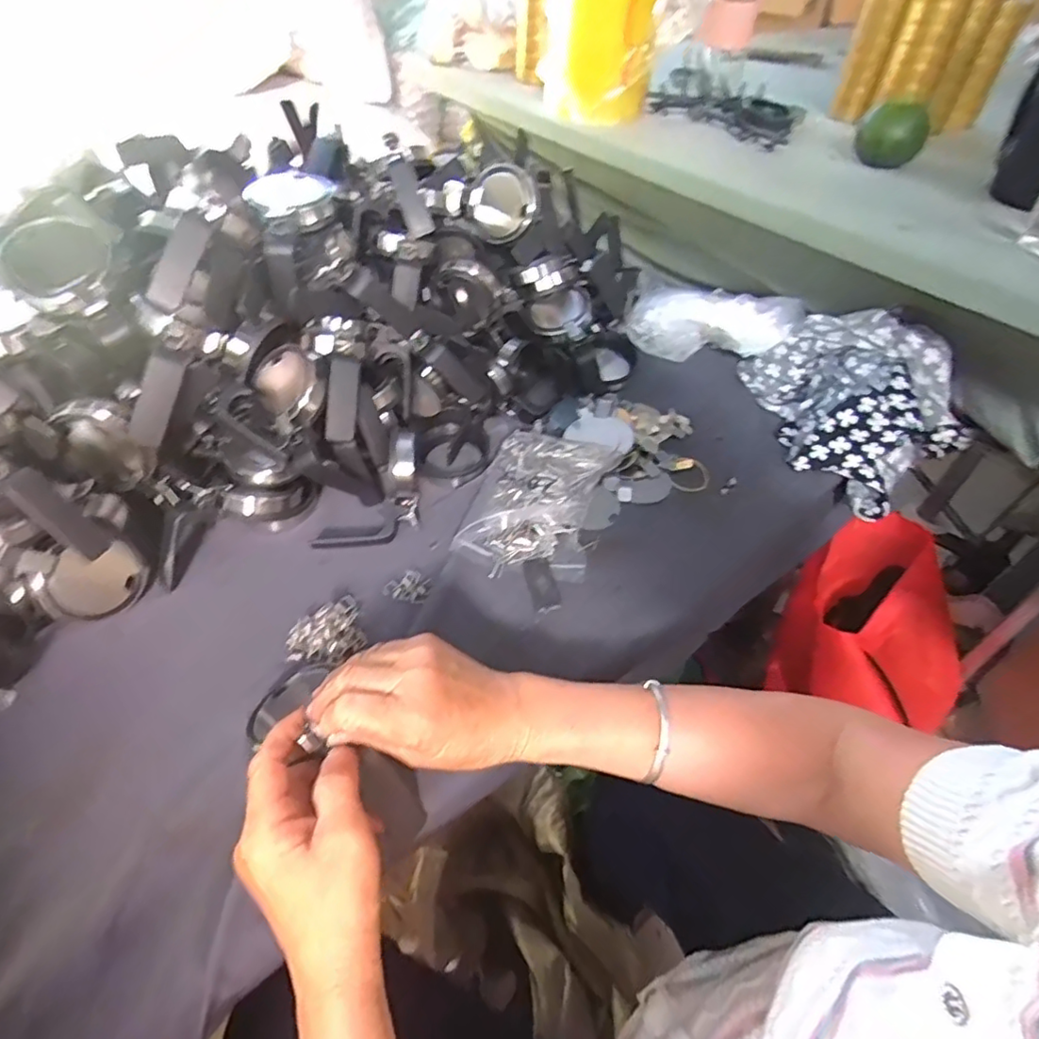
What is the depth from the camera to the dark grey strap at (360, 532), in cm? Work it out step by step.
Edge pixels: (310, 541), (398, 530)
True span across the view ≈ 7.7 cm
Span in the image = √((398 − 310)² + (541 − 530)²) = 89 px
Focal length ≈ 590 px
Distance from the camera = focal length × true span ÷ span in the image = 590 × 7.7 ÷ 89 = 51.0 cm
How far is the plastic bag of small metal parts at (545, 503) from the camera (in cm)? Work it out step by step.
Edge pixels: (564, 438), (492, 576)
True span across the view ≈ 14.4 cm
Span in the image = √((564 − 492)² + (576 − 438)²) = 156 px
Distance from the camera = focal length × true span ÷ span in the image = 590 × 14.4 ÷ 156 = 54.5 cm
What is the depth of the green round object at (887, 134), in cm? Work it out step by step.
Edge pixels: (854, 136), (929, 135)
True span across the view ≈ 8.4 cm
Span in the image = √((929 − 854)² + (136 − 135)²) = 75 px
Distance from the camera = focal length × true span ÷ span in the image = 590 × 8.4 ÷ 75 = 66.1 cm
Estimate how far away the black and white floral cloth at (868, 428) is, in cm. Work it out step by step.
Edge pixels: (772, 347), (887, 514)
True span across the view ≈ 21.3 cm
Span in the image = √((887 − 772)² + (514 − 347)²) = 203 px
Distance from the camera = focal length × true span ÷ span in the image = 590 × 21.3 ÷ 203 = 61.9 cm
